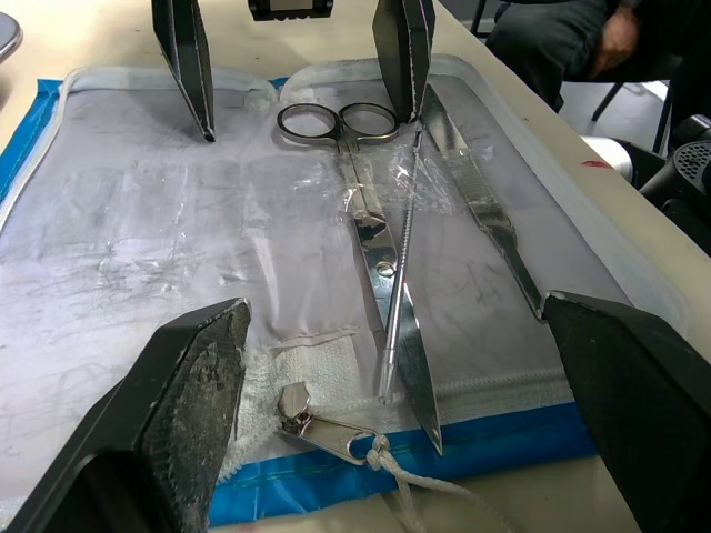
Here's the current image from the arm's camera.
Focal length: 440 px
(1) Find the real distance, not the image one, between point (332, 78) and point (372, 424). A rough figure will do.
Solution: 147 millimeters
(2) For this image, determine the depth of point (87, 77). A rough figure will do.
Solution: 174 millimeters
(3) From where the camera stands, is point (332, 78) or point (378, 431) closer?
Solution: point (378, 431)
(4) Is it the case that point (58, 171) lies farther from the camera than point (372, 424)?
Solution: yes
(5) Work out how far point (486, 187) is from the camera's viewpoint. A rough figure will do.
Solution: 139 millimeters
(6) What's the distance from my viewpoint to point (263, 168)? A rough figure will do.
Solution: 143 millimeters
